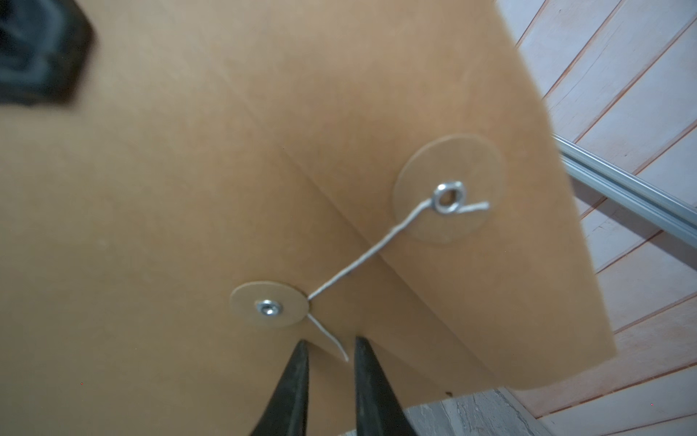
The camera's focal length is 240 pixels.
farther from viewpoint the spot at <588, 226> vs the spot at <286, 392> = spot at <588, 226>
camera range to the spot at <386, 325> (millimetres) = 87
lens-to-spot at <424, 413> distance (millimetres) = 400
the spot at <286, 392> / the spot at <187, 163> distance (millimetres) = 62
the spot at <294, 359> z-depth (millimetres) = 82
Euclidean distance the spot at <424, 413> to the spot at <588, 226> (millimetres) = 379
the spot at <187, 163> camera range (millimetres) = 56
